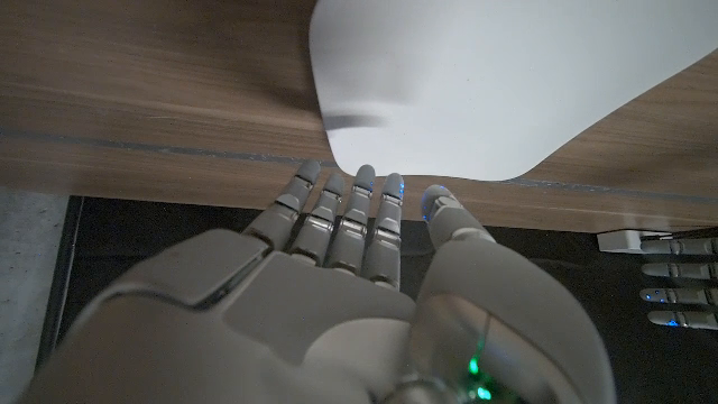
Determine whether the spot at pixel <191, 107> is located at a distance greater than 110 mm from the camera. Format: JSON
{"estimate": true}
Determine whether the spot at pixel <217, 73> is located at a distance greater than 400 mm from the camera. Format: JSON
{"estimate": false}
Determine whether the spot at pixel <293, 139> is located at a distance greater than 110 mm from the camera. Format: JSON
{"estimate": true}
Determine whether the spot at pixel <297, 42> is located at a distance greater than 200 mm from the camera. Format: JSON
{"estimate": false}
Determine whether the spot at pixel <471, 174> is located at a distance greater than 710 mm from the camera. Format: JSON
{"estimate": false}
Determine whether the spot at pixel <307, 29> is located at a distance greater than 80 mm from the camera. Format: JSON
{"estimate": true}
